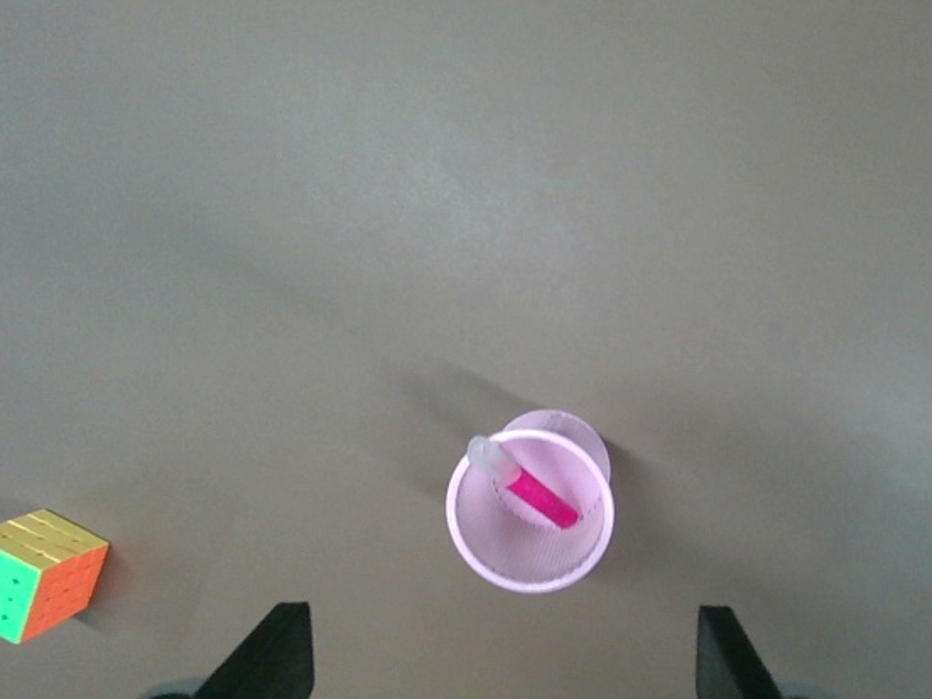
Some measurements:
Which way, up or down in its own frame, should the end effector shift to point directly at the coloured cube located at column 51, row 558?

Move the gripper down.

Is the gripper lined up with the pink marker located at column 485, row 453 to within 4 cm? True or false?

True

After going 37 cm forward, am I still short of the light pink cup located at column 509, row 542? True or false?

False

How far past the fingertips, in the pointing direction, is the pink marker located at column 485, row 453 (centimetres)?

16.6 cm more.

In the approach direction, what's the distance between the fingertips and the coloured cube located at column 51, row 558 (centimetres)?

28.1 cm forward.

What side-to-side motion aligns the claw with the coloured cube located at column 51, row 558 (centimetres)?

My estimate is 33.4 cm to the left.

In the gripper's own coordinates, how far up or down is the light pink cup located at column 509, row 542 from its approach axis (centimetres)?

It's 4.7 cm down.

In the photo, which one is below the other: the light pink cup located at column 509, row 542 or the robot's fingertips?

In the photo, the robot's fingertips are below the light pink cup located at column 509, row 542.

